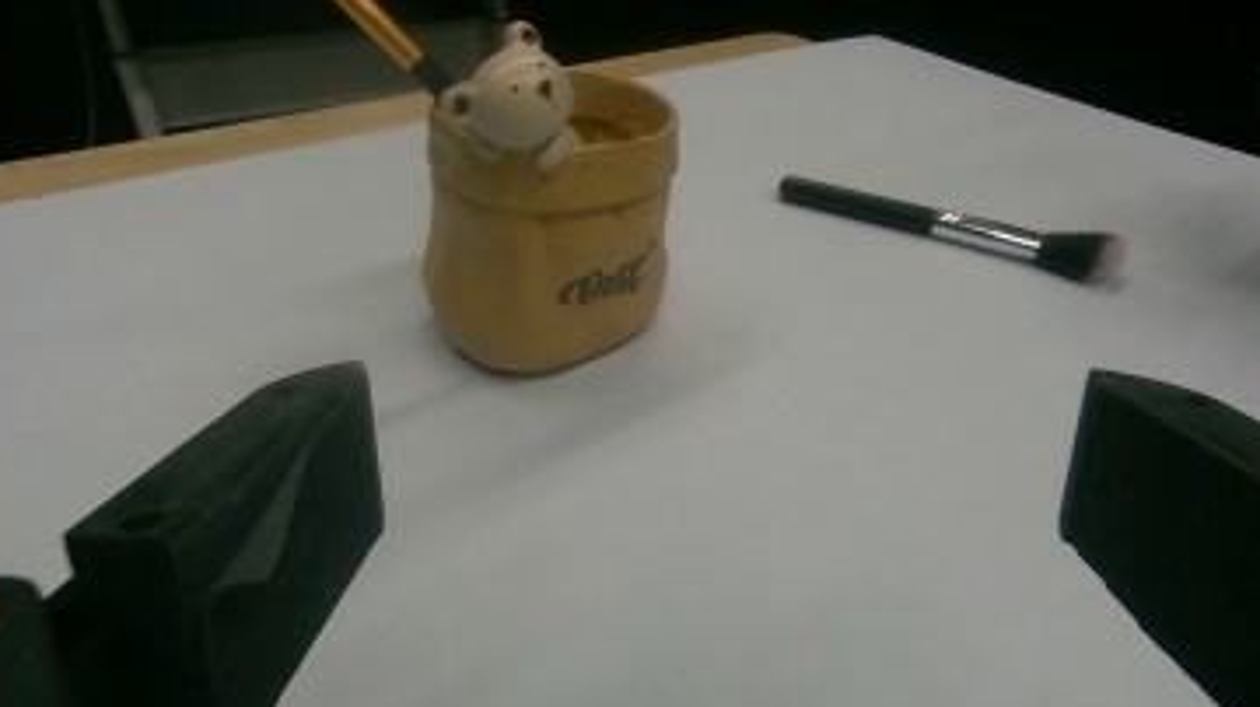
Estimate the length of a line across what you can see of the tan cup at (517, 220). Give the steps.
Physical size ≈ 7.3 cm
Edges: (433, 218), (664, 225)
Apparent size = √((664 − 433)² + (225 − 218)²) = 231 px
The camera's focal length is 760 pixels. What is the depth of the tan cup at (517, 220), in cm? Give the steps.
Distance from the camera = focal length × physical size / apparent size = 760 × 7.3 / 231 = 24.0 cm
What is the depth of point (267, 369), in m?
0.25
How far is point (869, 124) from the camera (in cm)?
46.6
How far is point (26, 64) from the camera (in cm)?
132.7
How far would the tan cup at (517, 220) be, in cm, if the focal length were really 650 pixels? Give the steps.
Distance from the camera = focal length × physical size / apparent size = 650 × 7.3 / 231 = 20.5 cm
